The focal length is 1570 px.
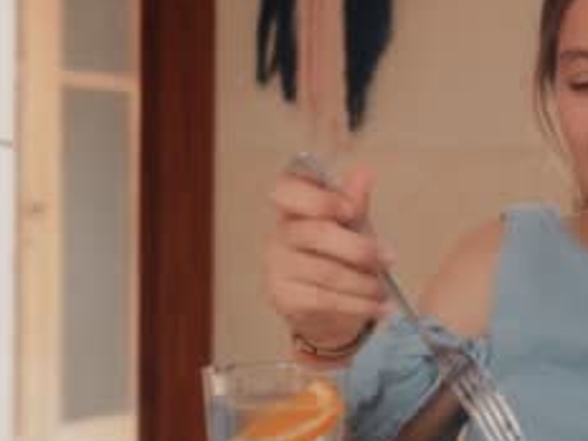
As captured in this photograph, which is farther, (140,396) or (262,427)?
(140,396)

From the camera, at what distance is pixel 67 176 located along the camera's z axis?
5.90m

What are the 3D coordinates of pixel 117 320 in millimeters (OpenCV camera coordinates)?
(-686, 392, 6167)

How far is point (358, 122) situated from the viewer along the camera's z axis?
2.91 metres

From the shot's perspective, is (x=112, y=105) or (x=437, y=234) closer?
(x=437, y=234)

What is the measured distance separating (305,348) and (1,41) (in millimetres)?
4010

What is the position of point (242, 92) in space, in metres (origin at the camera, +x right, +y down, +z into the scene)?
(-0.10, -0.25, 3.03)

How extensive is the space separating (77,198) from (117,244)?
0.30 metres

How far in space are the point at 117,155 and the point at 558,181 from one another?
3.61 meters

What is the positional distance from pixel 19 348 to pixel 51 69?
100cm

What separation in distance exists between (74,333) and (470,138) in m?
3.41

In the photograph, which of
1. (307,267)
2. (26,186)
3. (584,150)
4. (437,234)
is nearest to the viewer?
(307,267)

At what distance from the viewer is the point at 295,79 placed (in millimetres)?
2964

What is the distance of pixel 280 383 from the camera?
0.97m

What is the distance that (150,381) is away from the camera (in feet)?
10.2

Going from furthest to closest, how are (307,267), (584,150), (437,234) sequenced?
(437,234) > (584,150) > (307,267)

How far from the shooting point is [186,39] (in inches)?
121

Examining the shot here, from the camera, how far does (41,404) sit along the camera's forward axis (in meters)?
5.71

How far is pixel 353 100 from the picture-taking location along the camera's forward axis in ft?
9.55

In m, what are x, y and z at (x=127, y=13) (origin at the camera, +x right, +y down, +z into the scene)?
(-0.63, -0.79, 6.05)

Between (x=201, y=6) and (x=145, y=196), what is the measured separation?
1.26 feet

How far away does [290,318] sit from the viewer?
1.29 metres
